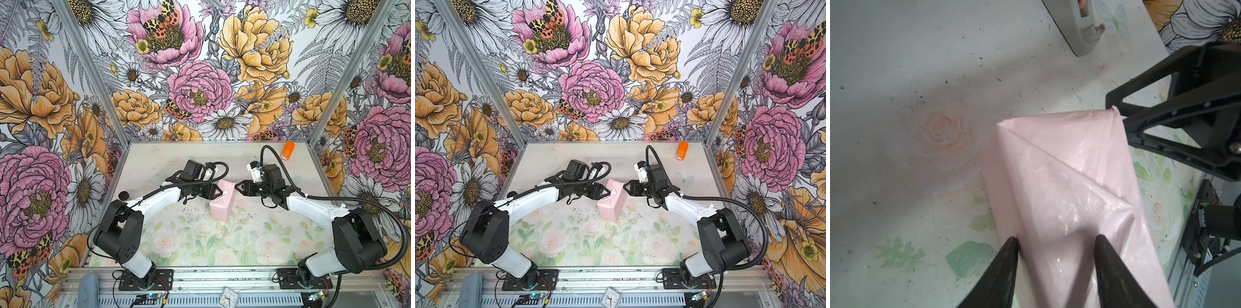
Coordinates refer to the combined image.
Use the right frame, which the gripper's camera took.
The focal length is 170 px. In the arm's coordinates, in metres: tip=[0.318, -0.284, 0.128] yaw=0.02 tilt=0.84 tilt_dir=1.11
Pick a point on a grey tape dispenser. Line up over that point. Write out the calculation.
Grey tape dispenser: pixel (1080, 26)
Going straight down, the gripper lands at: (1055, 248)
Gap right in the image ~ 0.091 m
Gap up in the image ~ 0.270 m
Image right, in the arm's axes = (cos(yaw), sin(yaw)) = (cos(0.02), sin(0.02)) = (1.000, 0.020)
Image up, in the arm's axes = (-sin(yaw), cos(yaw)) = (-0.020, 1.000)
Move = gap right * image right + gap up * image up = 0.091 * (1.000, 0.020) + 0.270 * (-0.020, 1.000) = (0.086, 0.272) m
Target = tip + move = (0.318, -0.284) + (0.086, 0.272) = (0.404, -0.012) m
Distance to move = sqrt(0.086**2 + 0.272**2) = 0.285 m
Lined up before moving (within 0.02 m)? 0.285 >= 0.02, so no
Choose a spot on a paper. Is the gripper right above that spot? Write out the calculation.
Paper: pixel (1070, 173)
Going straight down, the gripper lands at: (1055, 248)
Gap right in the image ~ 0.002 m
Gap up in the image ~ 0.037 m
Image right, in the arm's axes = (cos(yaw), sin(yaw)) = (cos(0.02), sin(0.02)) = (1.000, 0.020)
Image up, in the arm's axes = (-sin(yaw), cos(yaw)) = (-0.020, 1.000)
Move = gap right * image right + gap up * image up = 0.002 * (1.000, 0.020) + 0.037 * (-0.020, 1.000) = (0.001, 0.037) m
Target = tip + move = (0.318, -0.284) + (0.001, 0.037) = (0.319, -0.247) m
Distance to move = sqrt(0.001**2 + 0.037**2) = 0.037 m
Lined up (within 0.02 m)? 0.037 >= 0.02, so no
